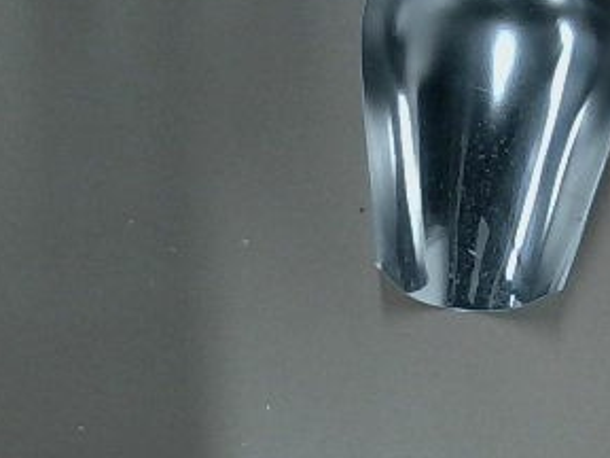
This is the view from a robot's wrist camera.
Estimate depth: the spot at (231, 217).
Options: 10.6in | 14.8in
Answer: 14.8in
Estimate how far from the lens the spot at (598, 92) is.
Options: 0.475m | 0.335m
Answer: 0.335m
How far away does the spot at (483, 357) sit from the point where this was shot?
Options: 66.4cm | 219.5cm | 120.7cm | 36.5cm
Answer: 36.5cm
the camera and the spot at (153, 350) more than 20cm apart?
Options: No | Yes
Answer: Yes
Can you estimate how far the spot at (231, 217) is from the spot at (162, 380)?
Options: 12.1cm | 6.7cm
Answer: 6.7cm
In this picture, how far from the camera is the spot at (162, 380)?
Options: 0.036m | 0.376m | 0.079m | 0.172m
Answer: 0.376m
